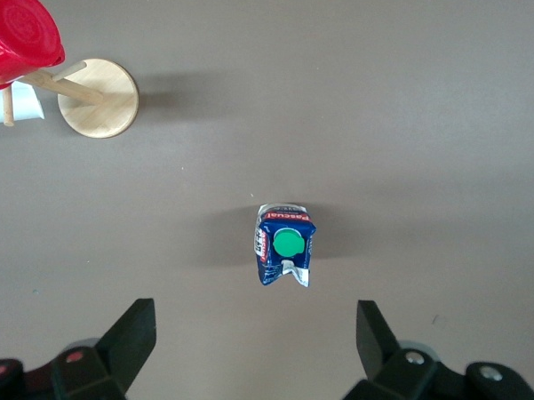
Is the x-value of the red cup located at (24, 33) larger than that of the green cap located at (289, 242) in the image?

No

Suppose the gripper picks items starting from the bottom of the frame and working up. Which of the green cap located at (289, 242) or the red cup located at (24, 33) does it pick second?

The red cup

From the middle of the image, which direction, right or left, should a sideways sweep go so that it reaches the border having never met the red cup located at (24, 33)?

Right

